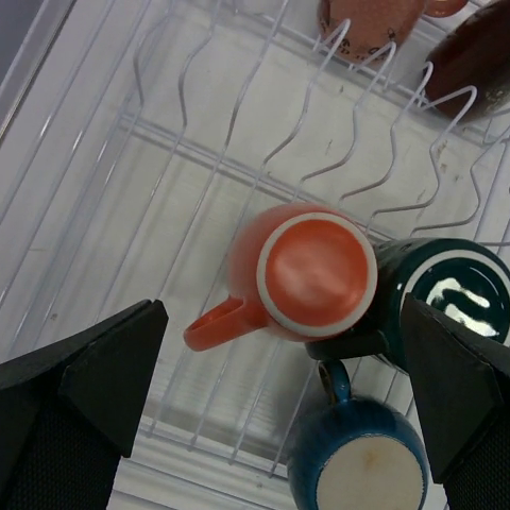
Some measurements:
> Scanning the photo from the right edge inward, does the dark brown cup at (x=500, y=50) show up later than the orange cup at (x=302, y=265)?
no
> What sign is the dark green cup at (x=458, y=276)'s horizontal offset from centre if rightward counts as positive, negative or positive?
positive
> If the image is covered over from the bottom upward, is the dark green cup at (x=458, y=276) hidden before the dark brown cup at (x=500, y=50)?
yes
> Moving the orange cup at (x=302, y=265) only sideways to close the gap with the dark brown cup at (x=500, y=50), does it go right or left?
right
